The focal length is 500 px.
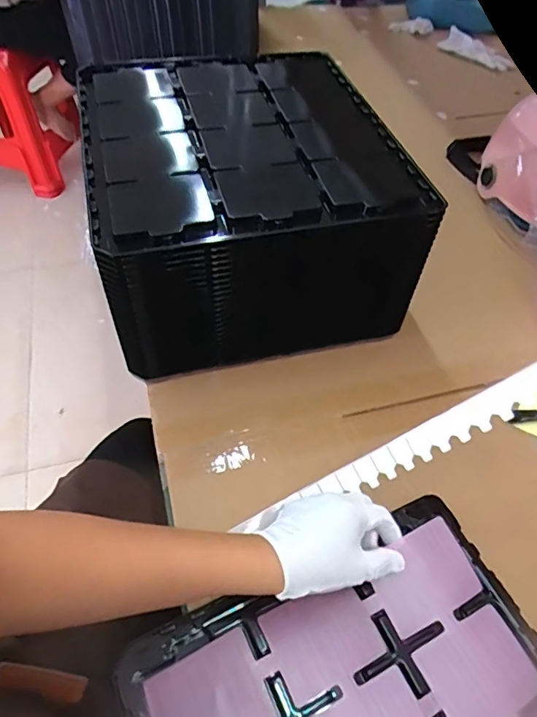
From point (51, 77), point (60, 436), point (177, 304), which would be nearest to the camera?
point (177, 304)

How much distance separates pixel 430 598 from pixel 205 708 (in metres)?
0.211

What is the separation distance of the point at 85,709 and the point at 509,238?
0.760 m

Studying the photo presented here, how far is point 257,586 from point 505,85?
113.8 cm

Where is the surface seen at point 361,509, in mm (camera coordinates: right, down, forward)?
(82, 132, 440)

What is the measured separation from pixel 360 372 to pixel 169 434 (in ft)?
0.787

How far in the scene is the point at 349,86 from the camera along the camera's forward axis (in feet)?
2.134

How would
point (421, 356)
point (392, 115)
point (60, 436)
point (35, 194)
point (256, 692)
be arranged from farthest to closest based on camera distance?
point (35, 194), point (60, 436), point (392, 115), point (421, 356), point (256, 692)

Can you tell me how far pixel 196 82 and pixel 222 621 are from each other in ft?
1.999

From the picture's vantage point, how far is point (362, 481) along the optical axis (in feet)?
1.601

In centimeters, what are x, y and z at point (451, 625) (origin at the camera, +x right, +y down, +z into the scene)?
(16.1, 23.4, 44.0)

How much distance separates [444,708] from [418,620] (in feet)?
0.212

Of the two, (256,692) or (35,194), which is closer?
(256,692)

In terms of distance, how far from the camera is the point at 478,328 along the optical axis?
66.4 centimetres

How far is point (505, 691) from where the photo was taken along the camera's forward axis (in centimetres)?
41.2

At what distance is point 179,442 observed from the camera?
0.547 m

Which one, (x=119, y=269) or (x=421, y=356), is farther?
(x=421, y=356)

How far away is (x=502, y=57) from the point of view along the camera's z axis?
3.720 feet

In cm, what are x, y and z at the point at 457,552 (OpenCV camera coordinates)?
(17.7, 18.1, 46.9)

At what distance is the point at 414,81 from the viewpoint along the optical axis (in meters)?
1.068

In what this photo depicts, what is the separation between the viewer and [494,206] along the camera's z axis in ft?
2.643

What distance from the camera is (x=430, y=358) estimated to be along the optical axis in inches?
24.91

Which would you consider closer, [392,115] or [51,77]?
[392,115]
